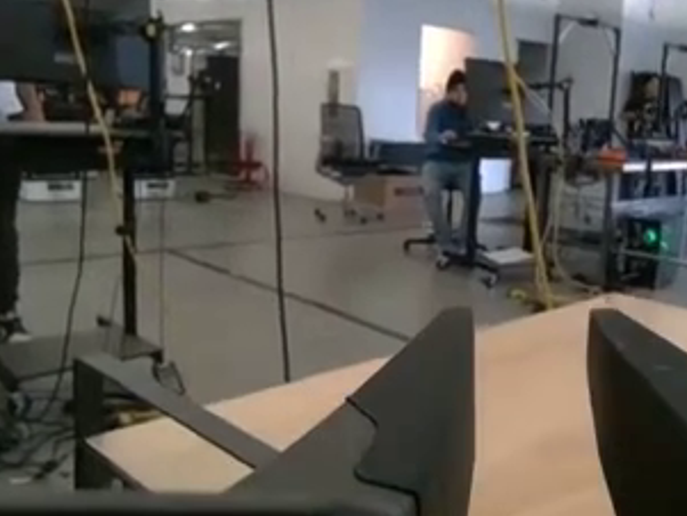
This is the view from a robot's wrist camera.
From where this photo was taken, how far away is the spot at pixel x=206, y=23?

roughly 6.07 m

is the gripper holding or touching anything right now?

no, there's nothing between its fingers and it doesn't look like it's holding anything.

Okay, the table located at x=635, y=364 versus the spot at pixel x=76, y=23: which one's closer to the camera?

the table located at x=635, y=364

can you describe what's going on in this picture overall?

it's an indoor workspace with a grey floor, desks, monitors and lots of cables, seen past a dark gripper over a light wooden surface. someone is sitting at a desk in the background, and another person is partly visible at the left edge.

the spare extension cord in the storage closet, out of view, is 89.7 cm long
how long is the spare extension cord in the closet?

the spare extension cord is 89.7 cm long.

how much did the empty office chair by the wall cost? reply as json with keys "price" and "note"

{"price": null, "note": "can't tell what the chair cost from a photo"}

